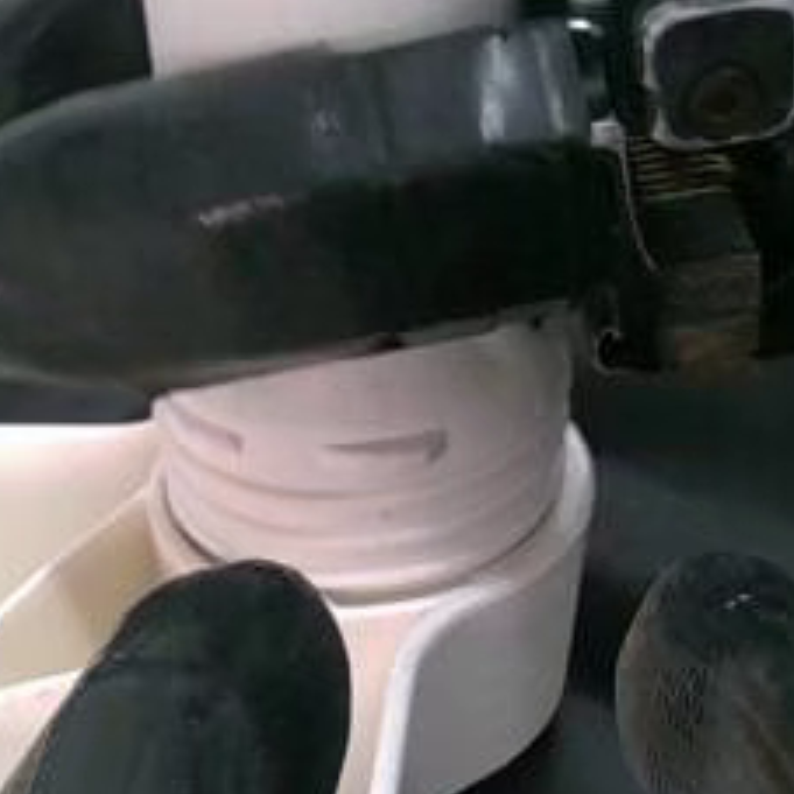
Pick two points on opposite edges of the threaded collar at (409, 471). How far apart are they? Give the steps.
Real span ~ 5.2 cm
Opposite edges: (150, 521), (566, 442)
Apparent span = sqrt((566 - 150)**2 + (521 - 442)**2) = 423 px
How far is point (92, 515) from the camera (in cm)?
19.6
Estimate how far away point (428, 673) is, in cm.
16.6
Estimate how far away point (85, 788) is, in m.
0.069
